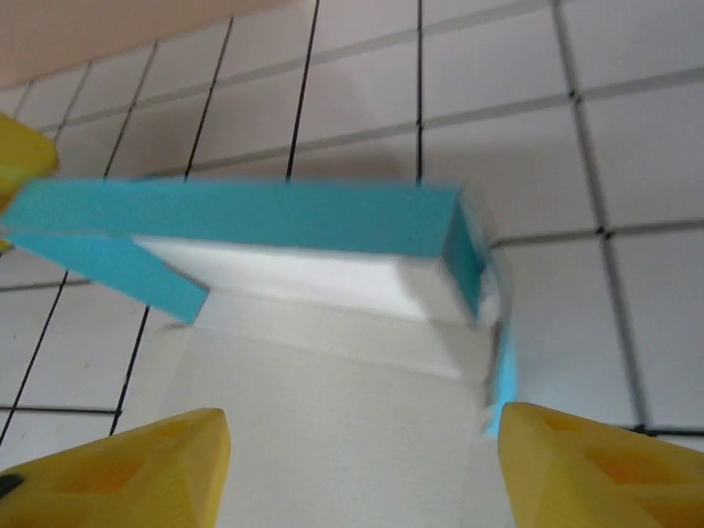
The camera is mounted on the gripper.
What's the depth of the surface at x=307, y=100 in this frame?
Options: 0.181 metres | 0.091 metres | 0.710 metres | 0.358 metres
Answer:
0.358 metres
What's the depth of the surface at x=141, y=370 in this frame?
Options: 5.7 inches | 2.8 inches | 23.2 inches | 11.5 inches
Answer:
11.5 inches
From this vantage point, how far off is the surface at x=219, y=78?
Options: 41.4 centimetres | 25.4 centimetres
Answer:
41.4 centimetres
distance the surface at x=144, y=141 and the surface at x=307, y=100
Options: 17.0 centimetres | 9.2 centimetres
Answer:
17.0 centimetres
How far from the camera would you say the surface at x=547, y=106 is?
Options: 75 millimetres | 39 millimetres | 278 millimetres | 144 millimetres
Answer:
278 millimetres
